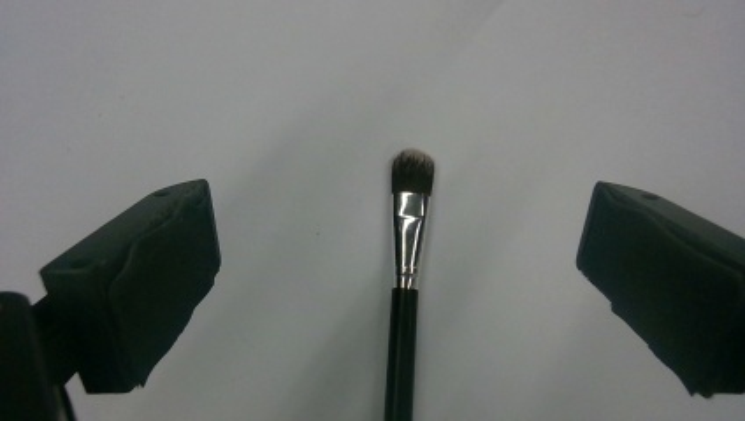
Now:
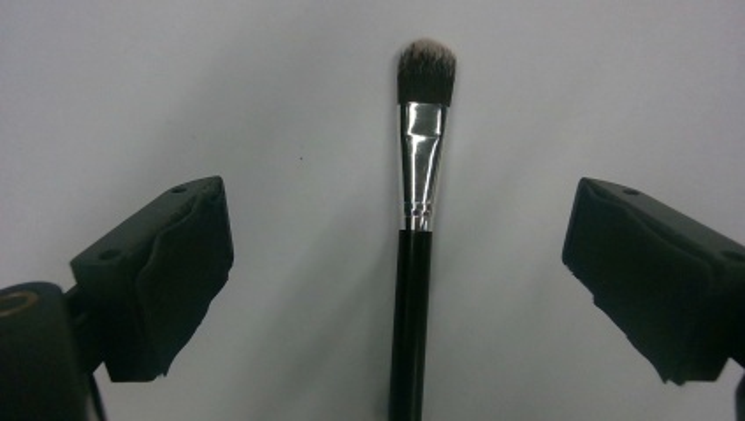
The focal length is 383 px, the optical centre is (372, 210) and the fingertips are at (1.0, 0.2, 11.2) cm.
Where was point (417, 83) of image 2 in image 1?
[406, 178]
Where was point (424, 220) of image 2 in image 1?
[411, 280]
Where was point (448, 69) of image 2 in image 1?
[429, 169]
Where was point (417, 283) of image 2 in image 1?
[406, 331]
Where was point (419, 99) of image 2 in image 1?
[407, 189]
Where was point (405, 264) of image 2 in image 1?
[396, 316]
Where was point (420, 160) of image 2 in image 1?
[409, 234]
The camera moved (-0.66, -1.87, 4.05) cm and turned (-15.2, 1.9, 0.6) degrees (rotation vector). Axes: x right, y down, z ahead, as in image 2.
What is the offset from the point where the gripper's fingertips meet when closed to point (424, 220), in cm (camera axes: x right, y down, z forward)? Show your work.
Match in image 1: (411, 280)
Lens distortion: small
Without the rotation = (411, 280) rotated by (15.2, -1.9, -0.6) degrees = (398, 177)
Shift in y = 177 - 220 = -43 px
Pixels from centre = 177 - 210 = -33 px
Depth = (focal length * move down - pixels from centre * move ahead) / shift = (383 * (-1.87) - (-33) * 4.05) / (-43) = (-716.21 - (-133.65)) / (-43) = -582.56 / (-43) = 13.5 cm
Right of the camera = (x - centre x) * depth / focal length = (424 - 372) * 13.5 / 383 = 1.8 cm
Down from the camera = (y - centre y) * depth / focal length = (220 - 210) * 13.5 / 383 = 0.4 cm
From the fingertips = (right, down, depth) - fingertips = (1.8, 0.4, 13.5) - (1.0, 0.2, 11.2) = (0.8, 0.2, 2.3) cm
Is that point where the fingertips would close? no
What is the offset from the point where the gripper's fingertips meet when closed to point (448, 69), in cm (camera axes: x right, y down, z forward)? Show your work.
Match in image 1: (429, 169)
Lens distortion: small
Without the rotation = (429, 169) rotated by (15.2, -1.9, -0.6) degrees = (418, 60)
Shift in x = 418 - 448 = -30 px
Pixels from centre = 418 - 372 = 46 px
Depth = (focal length * move right - pixels from centre * move ahead) / shift = (383 * (-0.66) - 46 * 4.05) / (-30) = (-252.78 - 186.3) / (-30) = -439.08 / (-30) = 14.6 cm
Right of the camera = (x - centre x) * depth / focal length = (448 - 372) * 14.6 / 383 = 2.9 cm
Down from the camera = (y - centre y) * depth / focal length = (69 - 210) * 14.6 / 383 = -5.4 cm
From the fingertips = (right, down, depth) - fingertips = (2.9, -5.4, 14.6) - (1.0, 0.2, 11.2) = (1.9, -5.6, 3.4) cm
Is that point where the fingertips would close? no
